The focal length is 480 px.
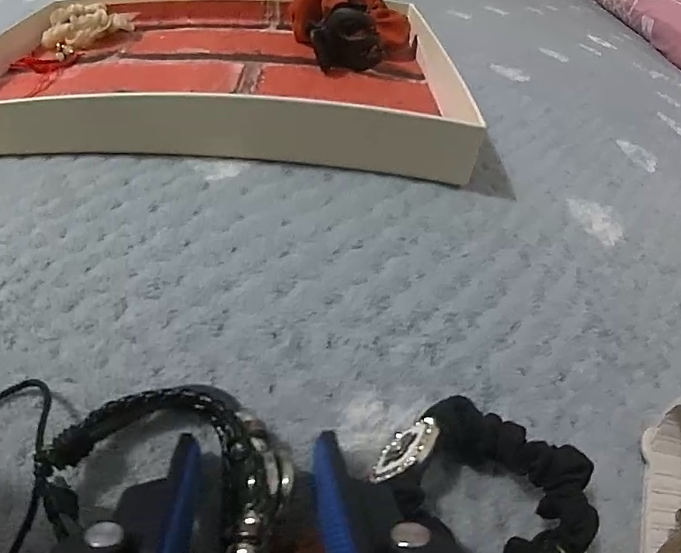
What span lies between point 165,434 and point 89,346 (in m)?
0.042

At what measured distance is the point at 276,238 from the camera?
184mm

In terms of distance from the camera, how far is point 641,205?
257mm

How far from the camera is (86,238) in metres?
0.172

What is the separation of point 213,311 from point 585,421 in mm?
135

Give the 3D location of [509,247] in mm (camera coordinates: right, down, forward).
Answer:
(75, -14, 204)

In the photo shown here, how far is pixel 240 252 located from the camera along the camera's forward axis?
177 mm

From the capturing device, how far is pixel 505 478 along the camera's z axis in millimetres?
130

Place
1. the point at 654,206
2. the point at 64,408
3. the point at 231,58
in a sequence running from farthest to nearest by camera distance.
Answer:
the point at 231,58
the point at 654,206
the point at 64,408

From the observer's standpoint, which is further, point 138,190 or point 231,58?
point 231,58

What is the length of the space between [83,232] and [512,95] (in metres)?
0.319

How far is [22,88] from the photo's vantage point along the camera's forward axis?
26.6 centimetres

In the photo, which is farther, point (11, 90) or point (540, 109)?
point (540, 109)

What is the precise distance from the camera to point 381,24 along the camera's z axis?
332 millimetres

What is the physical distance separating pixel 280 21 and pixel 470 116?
0.241m

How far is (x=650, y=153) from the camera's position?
0.323 meters

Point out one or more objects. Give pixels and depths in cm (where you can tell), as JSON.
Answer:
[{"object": "black scrunchie", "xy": [526, 464], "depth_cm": 12.0}, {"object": "black braided bracelet", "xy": [254, 487]}]

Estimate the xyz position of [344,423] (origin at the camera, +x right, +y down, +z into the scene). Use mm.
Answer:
(2, 43, 136)
